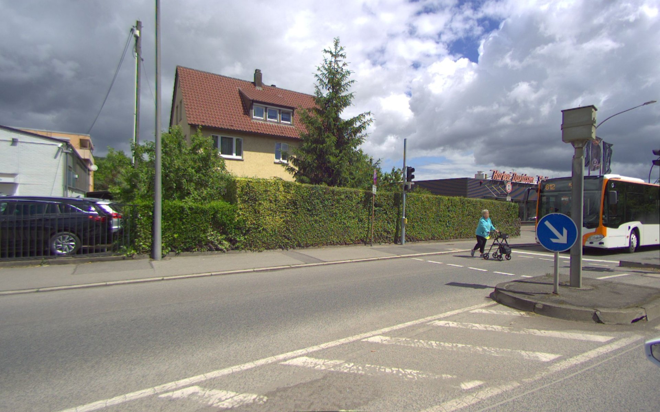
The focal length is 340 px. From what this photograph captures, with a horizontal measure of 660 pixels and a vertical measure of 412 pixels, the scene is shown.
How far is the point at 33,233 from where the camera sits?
7915 mm

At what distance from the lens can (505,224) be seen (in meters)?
19.1

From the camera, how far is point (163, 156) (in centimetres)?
1009

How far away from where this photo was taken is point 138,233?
8.81 m

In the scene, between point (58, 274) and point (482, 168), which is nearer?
point (58, 274)

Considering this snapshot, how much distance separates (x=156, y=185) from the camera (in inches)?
348

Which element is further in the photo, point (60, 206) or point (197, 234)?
point (197, 234)

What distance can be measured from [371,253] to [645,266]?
7.22 meters

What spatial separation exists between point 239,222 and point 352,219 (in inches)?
171

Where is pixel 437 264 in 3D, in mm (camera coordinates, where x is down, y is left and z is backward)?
(1479, -2873, -9241)

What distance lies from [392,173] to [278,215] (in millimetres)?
17653

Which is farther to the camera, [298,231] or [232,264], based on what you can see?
[298,231]

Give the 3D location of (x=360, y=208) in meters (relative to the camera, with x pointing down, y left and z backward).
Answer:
(-0.01, -1.09, -13.01)

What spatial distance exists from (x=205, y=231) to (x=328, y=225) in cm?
423

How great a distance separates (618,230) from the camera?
43.2 feet

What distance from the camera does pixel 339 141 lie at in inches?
678

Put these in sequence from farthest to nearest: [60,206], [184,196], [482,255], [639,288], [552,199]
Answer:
[552,199], [482,255], [184,196], [60,206], [639,288]

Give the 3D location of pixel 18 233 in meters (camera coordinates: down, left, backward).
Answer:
(0.55, 7.07, -7.62)

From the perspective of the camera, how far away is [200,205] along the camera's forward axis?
31.5ft

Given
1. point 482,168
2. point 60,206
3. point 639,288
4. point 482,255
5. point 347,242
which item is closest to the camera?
point 639,288

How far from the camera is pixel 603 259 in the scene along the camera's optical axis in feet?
34.5

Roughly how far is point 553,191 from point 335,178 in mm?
9192

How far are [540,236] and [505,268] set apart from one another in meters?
3.46
